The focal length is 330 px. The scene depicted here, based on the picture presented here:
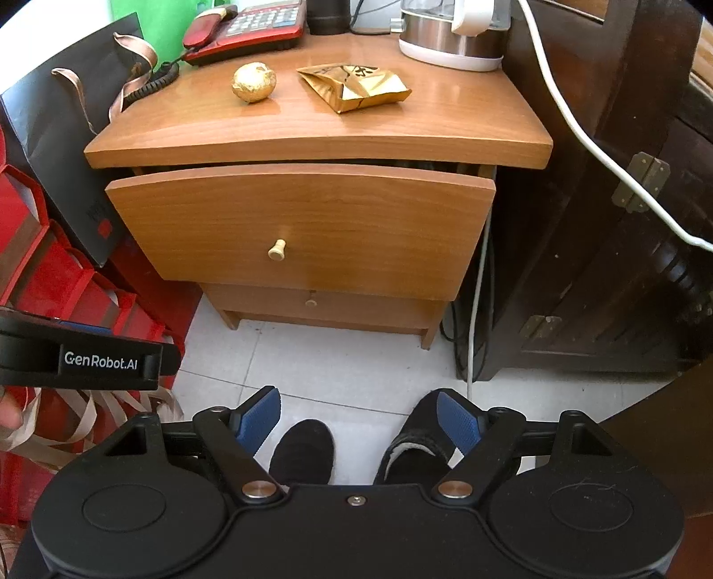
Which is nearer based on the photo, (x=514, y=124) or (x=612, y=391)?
(x=514, y=124)

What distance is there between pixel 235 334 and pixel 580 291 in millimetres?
636

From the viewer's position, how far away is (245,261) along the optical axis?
1.184ft

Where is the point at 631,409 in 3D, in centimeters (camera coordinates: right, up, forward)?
(32.9, -11.9, 29.0)

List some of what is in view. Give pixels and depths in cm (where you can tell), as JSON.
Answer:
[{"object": "red phone", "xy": [250, 26]}, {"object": "black bag", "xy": [67, 133]}, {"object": "gold foil ball", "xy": [253, 82], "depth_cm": 22.9}, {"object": "dark wooden cabinet", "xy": [601, 222], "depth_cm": 25.0}, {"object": "pale knob", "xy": [276, 249], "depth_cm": 31.1}, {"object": "gold packet", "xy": [356, 87], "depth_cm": 22.2}]

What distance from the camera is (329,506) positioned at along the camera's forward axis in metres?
0.05

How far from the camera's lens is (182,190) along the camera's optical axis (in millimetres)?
267

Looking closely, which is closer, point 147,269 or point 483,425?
point 483,425

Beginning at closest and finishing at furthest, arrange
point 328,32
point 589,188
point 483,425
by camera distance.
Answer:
point 483,425, point 589,188, point 328,32

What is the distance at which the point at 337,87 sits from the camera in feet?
0.72

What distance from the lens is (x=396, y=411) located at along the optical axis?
1.960ft

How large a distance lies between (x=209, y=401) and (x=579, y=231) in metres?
0.67

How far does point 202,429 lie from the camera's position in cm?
7.6

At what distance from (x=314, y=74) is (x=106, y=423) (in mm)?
528

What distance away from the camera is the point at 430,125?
22.8 centimetres

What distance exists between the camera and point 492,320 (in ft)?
1.44

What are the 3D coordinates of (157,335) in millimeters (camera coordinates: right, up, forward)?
(-392, -48, 565)

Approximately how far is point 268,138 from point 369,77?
0.334ft
